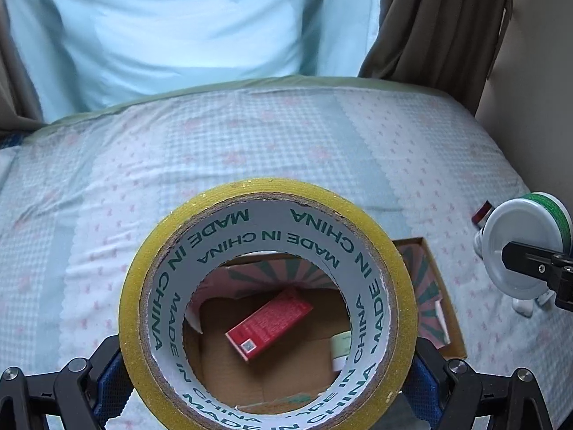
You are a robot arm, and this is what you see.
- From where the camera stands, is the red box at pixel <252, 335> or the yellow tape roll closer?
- The yellow tape roll.
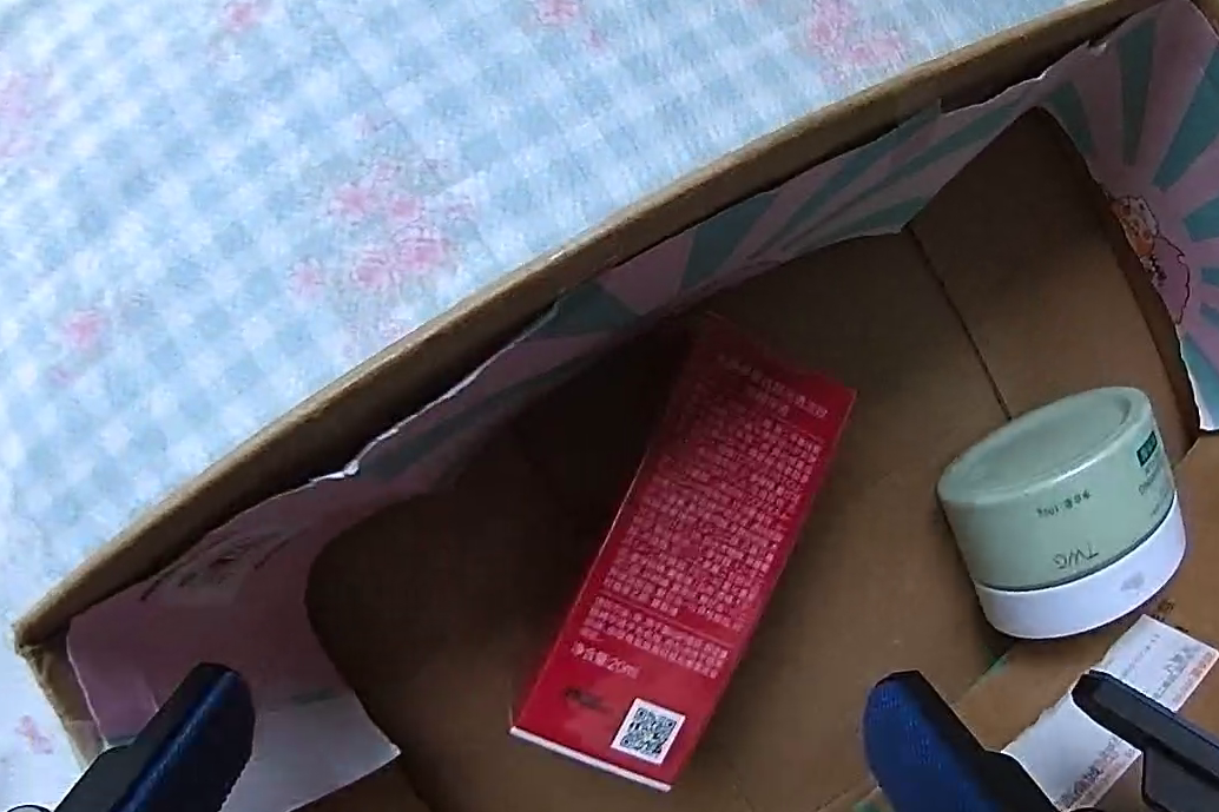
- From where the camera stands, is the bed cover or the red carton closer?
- The red carton.
